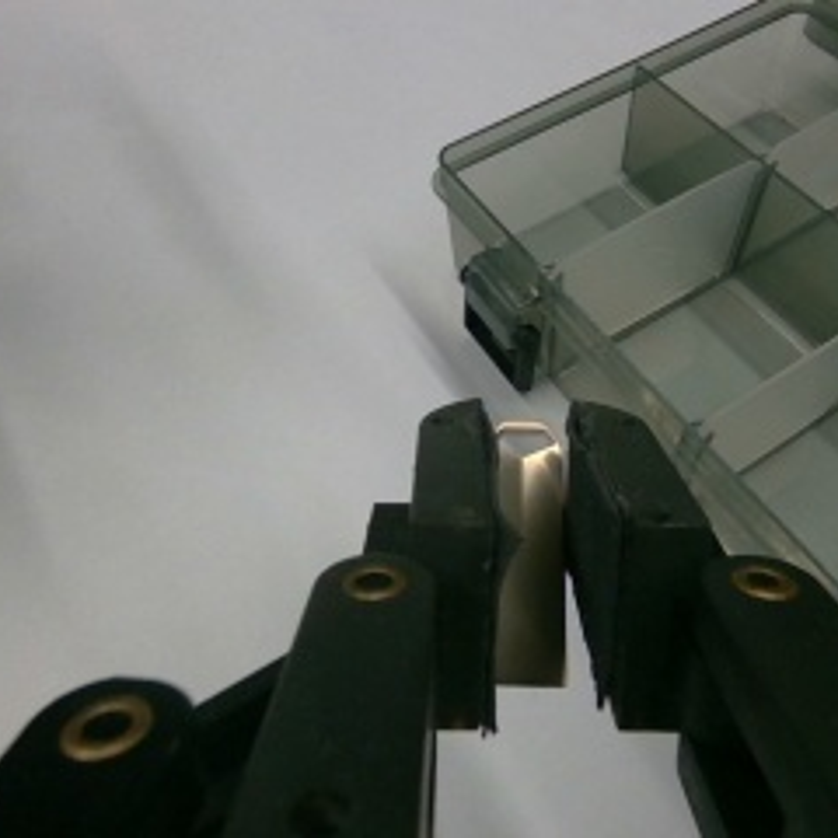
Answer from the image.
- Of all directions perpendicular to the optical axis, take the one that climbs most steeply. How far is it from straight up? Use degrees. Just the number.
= 59
